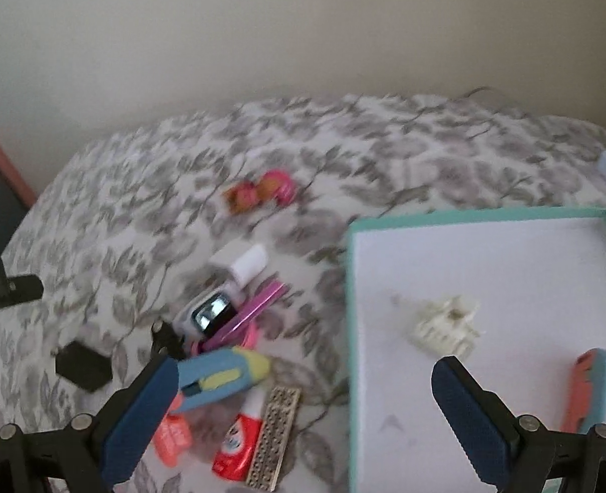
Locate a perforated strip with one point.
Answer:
[275,435]

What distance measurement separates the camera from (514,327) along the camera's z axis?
196mm

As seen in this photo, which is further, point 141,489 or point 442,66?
point 442,66

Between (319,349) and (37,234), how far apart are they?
651mm

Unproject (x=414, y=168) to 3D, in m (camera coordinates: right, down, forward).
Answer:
(0.126, -0.089, 0.326)

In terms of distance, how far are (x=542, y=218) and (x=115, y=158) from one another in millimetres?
732

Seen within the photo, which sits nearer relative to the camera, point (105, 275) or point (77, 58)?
point (105, 275)

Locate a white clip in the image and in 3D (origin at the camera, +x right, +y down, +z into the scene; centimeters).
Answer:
(445, 327), at (8.8, 4.9, 17.1)

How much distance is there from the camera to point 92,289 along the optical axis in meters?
0.330

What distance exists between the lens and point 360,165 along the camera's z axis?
1.143 feet

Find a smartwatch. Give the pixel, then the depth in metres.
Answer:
[212,309], 0.234 metres

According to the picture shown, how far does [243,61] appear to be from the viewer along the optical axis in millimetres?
492

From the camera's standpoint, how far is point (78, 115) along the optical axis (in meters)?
0.663

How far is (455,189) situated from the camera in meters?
0.296

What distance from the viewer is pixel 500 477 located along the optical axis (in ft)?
0.161

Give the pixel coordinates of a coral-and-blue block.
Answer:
(590, 390)

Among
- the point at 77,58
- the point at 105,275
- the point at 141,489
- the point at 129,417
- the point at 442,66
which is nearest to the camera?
the point at 129,417

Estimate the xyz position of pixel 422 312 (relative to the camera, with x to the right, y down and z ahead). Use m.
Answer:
(0.081, 0.044, 0.193)

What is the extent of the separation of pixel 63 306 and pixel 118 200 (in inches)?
7.81

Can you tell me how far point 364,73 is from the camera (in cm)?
45.8

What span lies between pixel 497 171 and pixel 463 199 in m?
0.073
